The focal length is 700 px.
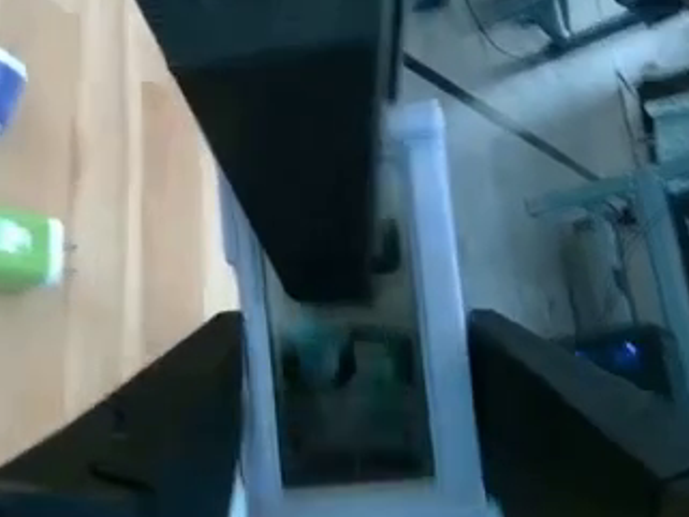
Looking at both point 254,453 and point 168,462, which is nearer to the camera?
point 168,462

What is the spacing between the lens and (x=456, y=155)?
2774 mm

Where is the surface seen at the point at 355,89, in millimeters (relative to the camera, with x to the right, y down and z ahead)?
(1, -20, 80)

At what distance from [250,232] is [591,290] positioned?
3.492m

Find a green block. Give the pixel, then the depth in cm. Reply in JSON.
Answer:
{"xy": [9, 254], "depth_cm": 29.6}

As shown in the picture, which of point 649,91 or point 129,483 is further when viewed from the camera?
point 649,91

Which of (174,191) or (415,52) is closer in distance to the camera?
(174,191)

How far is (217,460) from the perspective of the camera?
0.085 meters

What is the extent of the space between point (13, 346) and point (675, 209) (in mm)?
3059

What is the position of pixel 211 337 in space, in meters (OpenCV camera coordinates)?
(-0.018, 0.011, 0.093)

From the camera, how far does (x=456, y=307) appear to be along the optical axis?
99mm

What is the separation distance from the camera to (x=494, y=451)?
0.319 ft

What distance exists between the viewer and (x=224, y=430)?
0.283 ft

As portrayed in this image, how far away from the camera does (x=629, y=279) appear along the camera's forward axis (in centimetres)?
312.5

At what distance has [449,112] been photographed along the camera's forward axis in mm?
2833

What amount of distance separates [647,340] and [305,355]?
2.856 meters

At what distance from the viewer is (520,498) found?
90 millimetres

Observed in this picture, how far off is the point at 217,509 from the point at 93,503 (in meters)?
0.041
